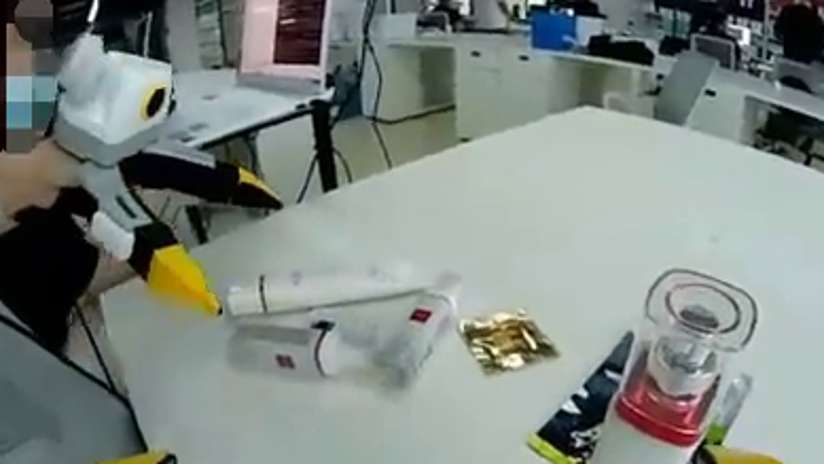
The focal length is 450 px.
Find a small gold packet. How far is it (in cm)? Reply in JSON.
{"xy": [507, 342], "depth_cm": 35.8}
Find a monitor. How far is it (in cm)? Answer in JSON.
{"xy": [284, 37], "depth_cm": 67.4}
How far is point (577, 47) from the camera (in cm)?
252.8
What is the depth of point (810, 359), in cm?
29.6
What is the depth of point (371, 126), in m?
3.708
